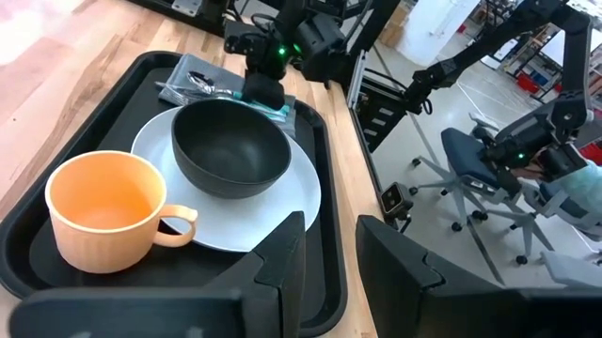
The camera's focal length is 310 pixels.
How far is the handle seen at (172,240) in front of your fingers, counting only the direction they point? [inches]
approx. 7.0in
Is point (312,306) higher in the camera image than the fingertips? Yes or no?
no
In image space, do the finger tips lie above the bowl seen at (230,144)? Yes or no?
no
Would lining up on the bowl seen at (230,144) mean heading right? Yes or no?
no
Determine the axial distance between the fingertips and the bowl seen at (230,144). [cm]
approx. 33.8cm
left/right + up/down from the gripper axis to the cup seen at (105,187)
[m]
left 0.207m; down 0.061m
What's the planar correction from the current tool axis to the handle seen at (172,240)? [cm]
left 14.8cm; down 12.1cm
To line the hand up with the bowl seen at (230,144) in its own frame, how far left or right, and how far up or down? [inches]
left 4.6in; down 2.3in
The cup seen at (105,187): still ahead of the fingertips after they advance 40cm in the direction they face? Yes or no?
no
